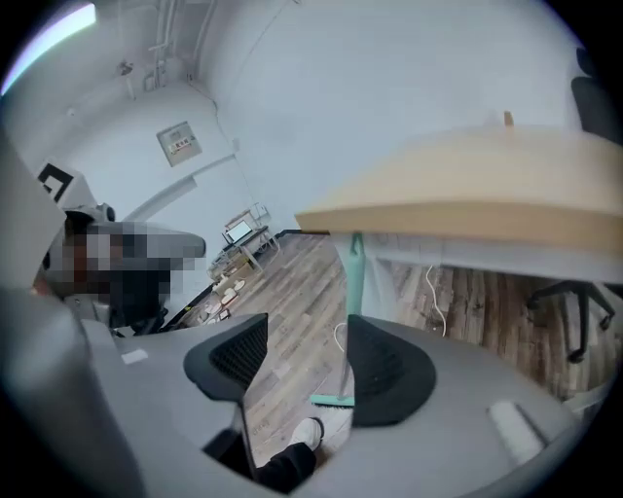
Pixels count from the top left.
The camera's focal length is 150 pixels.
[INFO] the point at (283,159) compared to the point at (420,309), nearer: The point at (420,309)
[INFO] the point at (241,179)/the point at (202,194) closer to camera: The point at (202,194)
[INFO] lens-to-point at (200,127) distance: 1.4 metres
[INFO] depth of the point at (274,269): 1.6 metres
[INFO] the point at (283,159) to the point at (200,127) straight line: 1.4 metres
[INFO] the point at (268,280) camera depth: 1.5 metres
